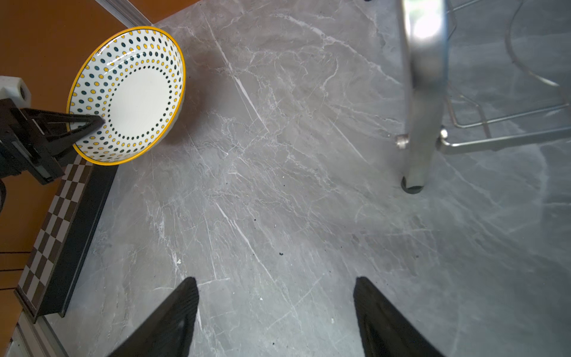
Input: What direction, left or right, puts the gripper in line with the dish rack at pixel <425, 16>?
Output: right
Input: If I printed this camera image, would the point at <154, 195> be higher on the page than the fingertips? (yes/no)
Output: yes
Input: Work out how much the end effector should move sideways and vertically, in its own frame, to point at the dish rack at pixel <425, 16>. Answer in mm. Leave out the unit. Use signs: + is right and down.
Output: [47, -101]
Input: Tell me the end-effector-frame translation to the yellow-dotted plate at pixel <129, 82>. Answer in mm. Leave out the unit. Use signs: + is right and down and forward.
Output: [-250, -67, 294]
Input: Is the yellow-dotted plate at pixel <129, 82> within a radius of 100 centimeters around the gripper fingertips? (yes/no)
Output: yes
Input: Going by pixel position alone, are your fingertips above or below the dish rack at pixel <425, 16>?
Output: below
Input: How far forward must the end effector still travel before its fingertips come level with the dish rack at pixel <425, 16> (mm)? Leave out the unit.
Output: 17
